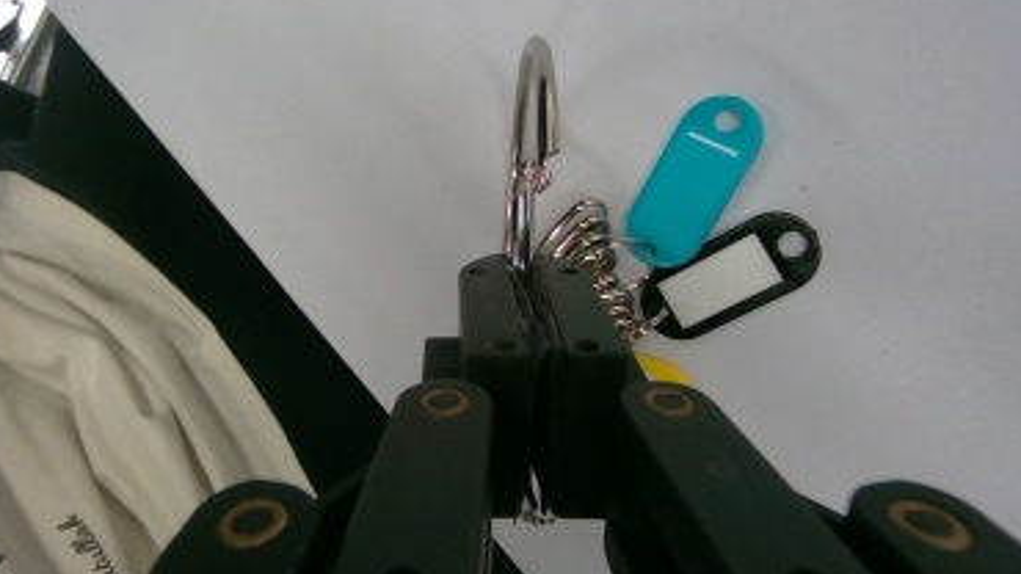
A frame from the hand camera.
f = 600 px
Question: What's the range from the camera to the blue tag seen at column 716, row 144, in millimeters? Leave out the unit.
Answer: 155

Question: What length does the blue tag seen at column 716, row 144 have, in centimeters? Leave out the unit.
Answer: 4.7

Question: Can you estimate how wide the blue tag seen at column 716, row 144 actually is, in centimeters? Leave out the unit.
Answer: 2.1

